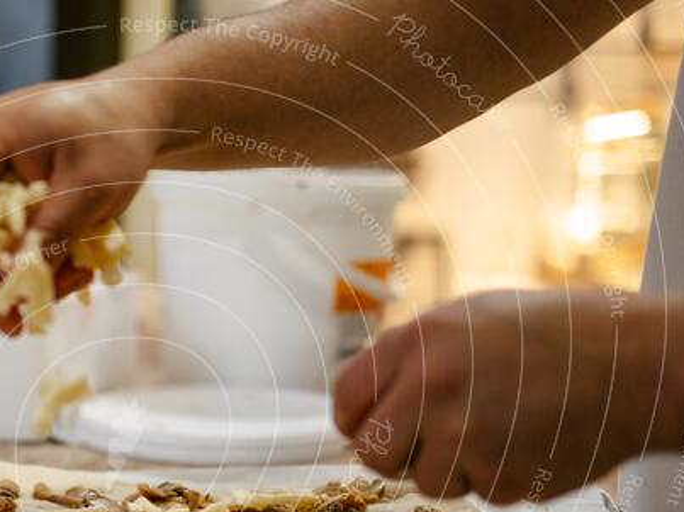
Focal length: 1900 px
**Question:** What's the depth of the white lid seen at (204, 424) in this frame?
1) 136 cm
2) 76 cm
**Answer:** 1) 136 cm

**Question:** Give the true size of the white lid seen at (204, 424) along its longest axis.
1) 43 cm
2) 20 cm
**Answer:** 2) 20 cm

